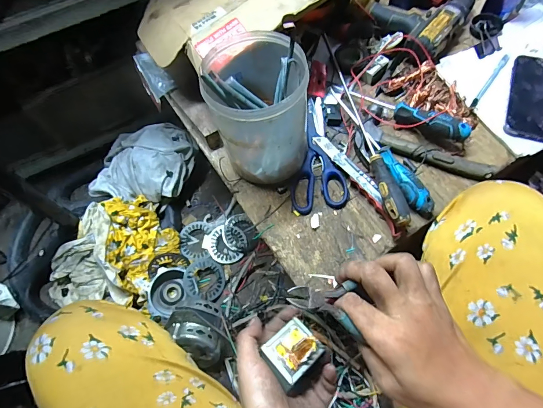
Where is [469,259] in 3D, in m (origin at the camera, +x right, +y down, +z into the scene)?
(0.228, 0.063, 0.403)

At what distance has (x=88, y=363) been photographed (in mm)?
385

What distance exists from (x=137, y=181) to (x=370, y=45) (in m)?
0.609

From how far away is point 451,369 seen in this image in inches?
10.20

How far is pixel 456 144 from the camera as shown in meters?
0.543

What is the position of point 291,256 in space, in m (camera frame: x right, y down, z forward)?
(0.028, 0.073, 0.497)

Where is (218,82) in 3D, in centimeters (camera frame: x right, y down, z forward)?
(-6.8, -15.7, 44.0)

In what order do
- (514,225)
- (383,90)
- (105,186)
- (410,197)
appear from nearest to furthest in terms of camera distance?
(514,225) → (410,197) → (383,90) → (105,186)

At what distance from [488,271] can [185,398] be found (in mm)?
372

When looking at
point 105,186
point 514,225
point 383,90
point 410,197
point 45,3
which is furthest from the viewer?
point 105,186

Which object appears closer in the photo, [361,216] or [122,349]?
[122,349]

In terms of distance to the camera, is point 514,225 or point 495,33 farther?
point 495,33

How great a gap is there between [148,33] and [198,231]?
18.50 inches

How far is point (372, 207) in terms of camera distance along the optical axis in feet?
1.690

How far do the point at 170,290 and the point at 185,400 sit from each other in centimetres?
40.6

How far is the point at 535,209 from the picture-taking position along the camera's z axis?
1.274 feet

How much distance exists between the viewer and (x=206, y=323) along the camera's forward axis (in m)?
0.665

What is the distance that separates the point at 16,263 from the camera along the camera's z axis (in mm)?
859

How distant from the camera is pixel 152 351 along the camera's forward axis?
0.421 meters

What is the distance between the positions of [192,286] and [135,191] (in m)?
0.279

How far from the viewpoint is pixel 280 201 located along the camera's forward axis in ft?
1.752

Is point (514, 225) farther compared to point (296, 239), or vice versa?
point (296, 239)

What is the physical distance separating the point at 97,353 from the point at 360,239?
14.07 inches
